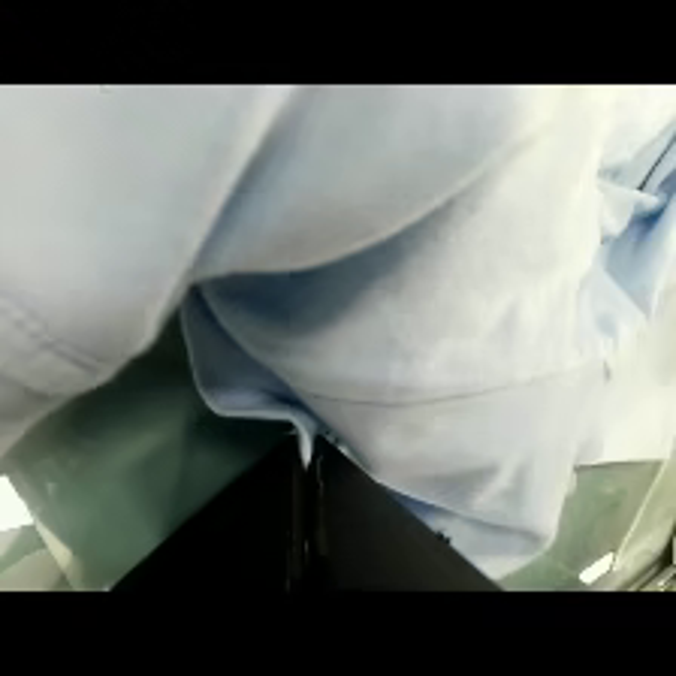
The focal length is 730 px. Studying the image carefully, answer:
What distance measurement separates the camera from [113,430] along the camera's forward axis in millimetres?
162

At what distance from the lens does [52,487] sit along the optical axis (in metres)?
0.156

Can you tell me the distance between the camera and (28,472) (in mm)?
151

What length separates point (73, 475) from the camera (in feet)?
0.522

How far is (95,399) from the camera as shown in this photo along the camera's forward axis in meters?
0.156

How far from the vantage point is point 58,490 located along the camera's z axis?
0.517ft

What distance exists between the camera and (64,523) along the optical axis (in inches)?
6.37
